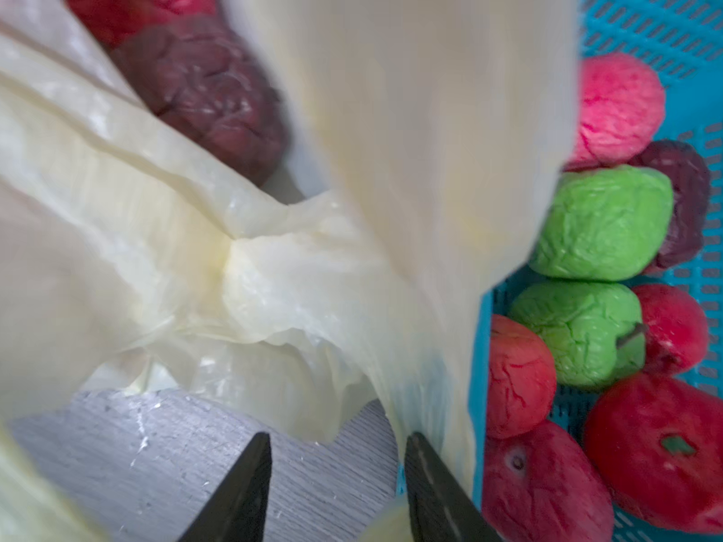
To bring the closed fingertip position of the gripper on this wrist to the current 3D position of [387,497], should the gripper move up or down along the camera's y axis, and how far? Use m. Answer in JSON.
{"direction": "down", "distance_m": 0.081}

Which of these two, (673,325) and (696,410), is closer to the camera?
(696,410)

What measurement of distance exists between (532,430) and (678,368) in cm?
10.5

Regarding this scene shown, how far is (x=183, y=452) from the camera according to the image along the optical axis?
0.17 meters

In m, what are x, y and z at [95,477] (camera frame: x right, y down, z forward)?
(-0.144, 0.104, 0.157)

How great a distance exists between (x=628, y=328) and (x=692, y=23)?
15.9 cm

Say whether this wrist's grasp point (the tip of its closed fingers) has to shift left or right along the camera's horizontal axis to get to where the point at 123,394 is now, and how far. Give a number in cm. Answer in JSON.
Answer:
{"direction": "left", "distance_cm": 12.7}

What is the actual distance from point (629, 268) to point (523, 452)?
0.356 ft

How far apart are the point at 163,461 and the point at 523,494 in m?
0.20

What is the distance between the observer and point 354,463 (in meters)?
0.18

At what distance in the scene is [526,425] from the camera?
6.33 inches

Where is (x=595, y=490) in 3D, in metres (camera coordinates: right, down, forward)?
(0.119, 0.104, 0.160)

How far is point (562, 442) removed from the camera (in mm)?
171

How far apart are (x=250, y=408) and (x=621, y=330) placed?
20.4cm

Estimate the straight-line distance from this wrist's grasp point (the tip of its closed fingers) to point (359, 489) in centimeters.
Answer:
11.6

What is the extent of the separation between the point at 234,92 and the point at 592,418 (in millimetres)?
242

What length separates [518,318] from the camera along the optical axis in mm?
204

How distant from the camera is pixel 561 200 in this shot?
0.18m

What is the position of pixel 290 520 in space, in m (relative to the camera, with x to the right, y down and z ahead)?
(-0.042, 0.135, 0.174)

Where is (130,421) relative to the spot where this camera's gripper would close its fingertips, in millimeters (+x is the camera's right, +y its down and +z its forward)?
(-124, 26, 67)

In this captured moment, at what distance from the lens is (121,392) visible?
0.16 metres

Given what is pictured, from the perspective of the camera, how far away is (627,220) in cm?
16.3

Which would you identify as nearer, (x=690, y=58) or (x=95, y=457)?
(x=95, y=457)

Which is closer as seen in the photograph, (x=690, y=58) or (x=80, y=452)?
(x=80, y=452)

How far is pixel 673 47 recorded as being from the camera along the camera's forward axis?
0.616 ft
